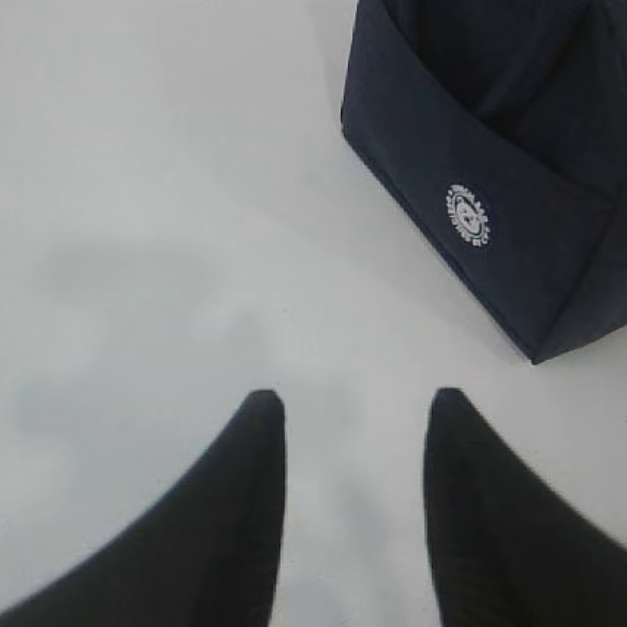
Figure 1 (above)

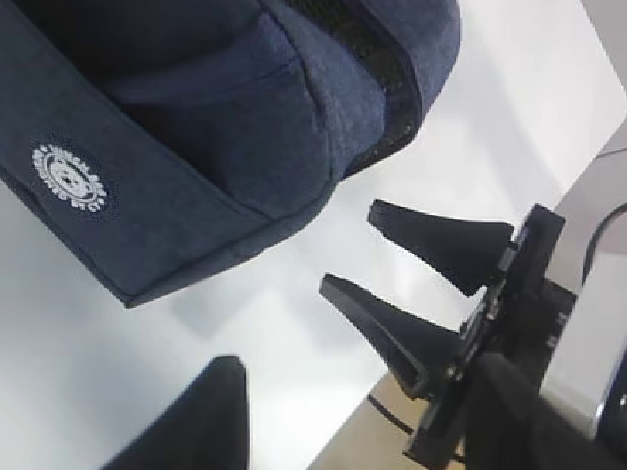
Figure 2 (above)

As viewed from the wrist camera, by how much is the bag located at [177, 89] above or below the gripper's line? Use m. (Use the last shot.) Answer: Up 0.033 m.
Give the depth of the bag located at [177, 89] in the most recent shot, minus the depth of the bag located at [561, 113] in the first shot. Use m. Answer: -0.060 m.
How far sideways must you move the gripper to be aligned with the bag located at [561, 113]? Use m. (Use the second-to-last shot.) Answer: Right 0.086 m.
